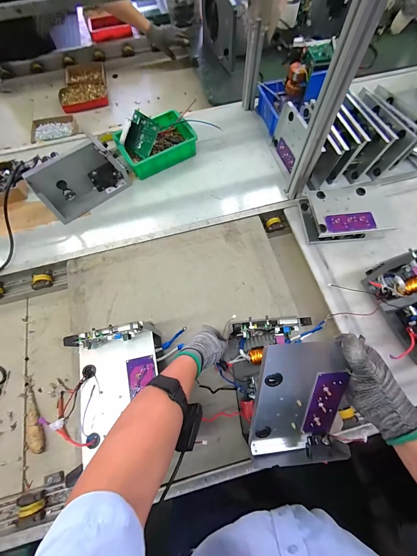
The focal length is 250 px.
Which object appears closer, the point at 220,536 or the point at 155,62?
the point at 220,536

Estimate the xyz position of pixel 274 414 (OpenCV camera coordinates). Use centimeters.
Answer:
(10.8, 22.2, 40.6)

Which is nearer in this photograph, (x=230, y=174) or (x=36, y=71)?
(x=230, y=174)

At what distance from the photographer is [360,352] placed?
343mm

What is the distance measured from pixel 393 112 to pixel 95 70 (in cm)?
125.9

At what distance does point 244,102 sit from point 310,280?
71.0 cm

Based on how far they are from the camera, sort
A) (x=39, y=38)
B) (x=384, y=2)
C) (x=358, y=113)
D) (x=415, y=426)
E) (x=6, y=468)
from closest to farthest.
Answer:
(x=415, y=426) < (x=384, y=2) < (x=6, y=468) < (x=358, y=113) < (x=39, y=38)

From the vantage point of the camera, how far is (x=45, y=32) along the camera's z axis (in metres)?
1.102

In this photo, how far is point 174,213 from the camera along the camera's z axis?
31.15 inches

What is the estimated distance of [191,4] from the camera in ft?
3.684

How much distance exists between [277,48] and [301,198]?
32.25 inches

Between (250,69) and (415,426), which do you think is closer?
(415,426)

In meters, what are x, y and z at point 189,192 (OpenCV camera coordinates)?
(-0.063, -0.284, 0.824)

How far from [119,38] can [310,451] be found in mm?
1748

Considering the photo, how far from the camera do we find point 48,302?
75.6 centimetres

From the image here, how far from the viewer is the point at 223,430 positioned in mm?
556

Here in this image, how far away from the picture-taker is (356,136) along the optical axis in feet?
2.240

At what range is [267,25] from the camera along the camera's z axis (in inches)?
28.61

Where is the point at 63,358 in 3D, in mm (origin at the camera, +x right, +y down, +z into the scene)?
(-407, 226, 697)

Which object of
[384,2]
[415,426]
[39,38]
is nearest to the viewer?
[415,426]

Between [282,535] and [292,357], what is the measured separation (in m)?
0.210

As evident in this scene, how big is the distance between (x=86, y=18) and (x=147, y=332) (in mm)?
1547

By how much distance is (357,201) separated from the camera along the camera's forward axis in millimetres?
715
